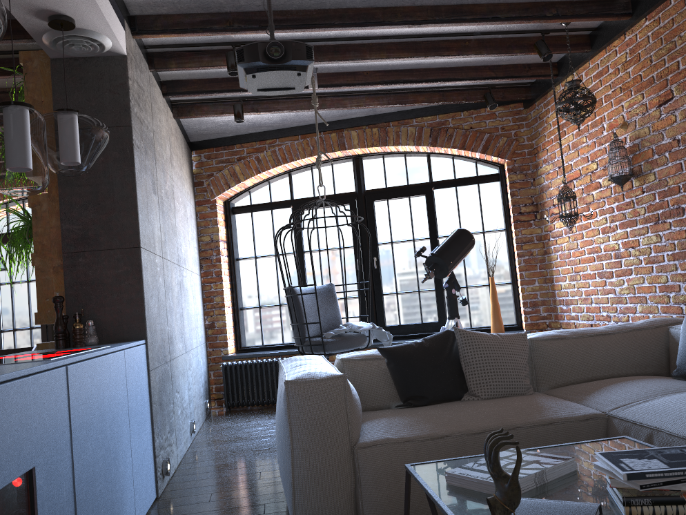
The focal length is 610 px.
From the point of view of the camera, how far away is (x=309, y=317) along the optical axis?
4.55m

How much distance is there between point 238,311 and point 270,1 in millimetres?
3655

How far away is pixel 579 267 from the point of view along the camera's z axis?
5.01 m

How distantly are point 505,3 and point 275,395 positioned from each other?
385 centimetres

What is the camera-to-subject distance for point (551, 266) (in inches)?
216

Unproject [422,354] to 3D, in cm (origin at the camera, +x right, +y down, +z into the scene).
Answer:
(40, 49, 311)

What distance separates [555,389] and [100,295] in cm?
249

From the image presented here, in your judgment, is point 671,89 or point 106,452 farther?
point 671,89

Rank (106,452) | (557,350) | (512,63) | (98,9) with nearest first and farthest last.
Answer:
(106,452) → (98,9) → (557,350) → (512,63)

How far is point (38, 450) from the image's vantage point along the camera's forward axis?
5.65 ft

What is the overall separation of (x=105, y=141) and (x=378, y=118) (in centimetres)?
347

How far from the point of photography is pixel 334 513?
2434mm

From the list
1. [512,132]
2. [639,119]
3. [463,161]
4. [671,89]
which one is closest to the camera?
[671,89]

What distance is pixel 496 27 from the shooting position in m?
4.23

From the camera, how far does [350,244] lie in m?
44.1

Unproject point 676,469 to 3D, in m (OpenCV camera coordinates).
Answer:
(0.74, 0.47, 1.35)

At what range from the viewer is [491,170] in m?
42.8

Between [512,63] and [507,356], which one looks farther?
[512,63]

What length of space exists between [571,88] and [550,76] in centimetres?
90

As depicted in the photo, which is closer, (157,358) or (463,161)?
(157,358)

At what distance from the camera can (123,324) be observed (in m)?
3.28

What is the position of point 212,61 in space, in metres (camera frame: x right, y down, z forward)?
(-0.88, -1.33, 4.15)

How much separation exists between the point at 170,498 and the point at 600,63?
407 cm
